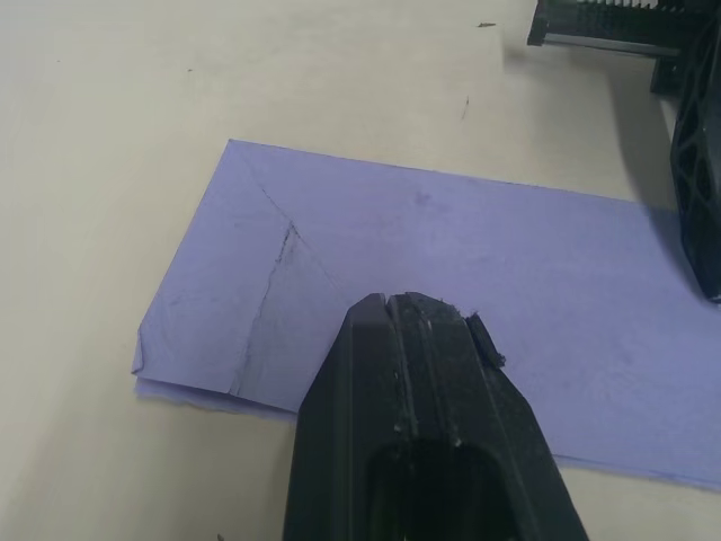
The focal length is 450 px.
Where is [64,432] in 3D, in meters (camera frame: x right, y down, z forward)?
(-0.061, 0.033, 0.089)

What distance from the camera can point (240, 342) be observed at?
95 millimetres

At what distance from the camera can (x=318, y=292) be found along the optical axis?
4.03 inches

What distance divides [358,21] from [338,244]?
0.11m

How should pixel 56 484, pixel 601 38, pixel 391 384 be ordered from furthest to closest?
pixel 601 38
pixel 56 484
pixel 391 384

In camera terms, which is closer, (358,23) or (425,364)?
(425,364)

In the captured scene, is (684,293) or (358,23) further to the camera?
(358,23)

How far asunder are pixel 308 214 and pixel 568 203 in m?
0.07

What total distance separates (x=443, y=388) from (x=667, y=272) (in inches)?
3.01

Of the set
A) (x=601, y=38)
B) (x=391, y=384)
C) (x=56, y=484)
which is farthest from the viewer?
(x=601, y=38)

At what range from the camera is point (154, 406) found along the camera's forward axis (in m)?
0.09

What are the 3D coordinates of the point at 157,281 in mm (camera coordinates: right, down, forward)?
(-48, 3, 104)

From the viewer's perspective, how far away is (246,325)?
9.8cm

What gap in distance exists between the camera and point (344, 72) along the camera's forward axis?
155mm

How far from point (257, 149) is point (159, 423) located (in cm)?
7.9

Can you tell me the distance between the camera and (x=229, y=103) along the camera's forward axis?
14.4 centimetres

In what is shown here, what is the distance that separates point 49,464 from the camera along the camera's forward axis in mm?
87

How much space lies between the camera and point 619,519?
0.08 metres

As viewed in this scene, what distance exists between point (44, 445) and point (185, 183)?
7.0 centimetres

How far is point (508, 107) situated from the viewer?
14.4 centimetres

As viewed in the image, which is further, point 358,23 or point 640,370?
point 358,23

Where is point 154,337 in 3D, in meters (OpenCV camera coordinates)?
(-0.045, 0.015, 0.096)

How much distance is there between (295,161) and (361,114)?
0.03 metres
